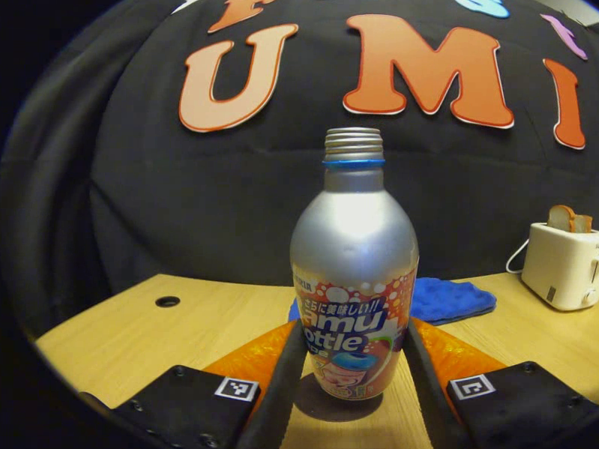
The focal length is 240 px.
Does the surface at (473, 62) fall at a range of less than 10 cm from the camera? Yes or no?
no

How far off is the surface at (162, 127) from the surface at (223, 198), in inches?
Looks like 10.6 in.

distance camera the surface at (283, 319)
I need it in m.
0.341 m, roughly.

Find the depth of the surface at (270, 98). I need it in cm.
The surface at (270, 98) sits about 39.2 cm away.

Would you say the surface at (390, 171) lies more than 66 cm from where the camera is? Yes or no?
no

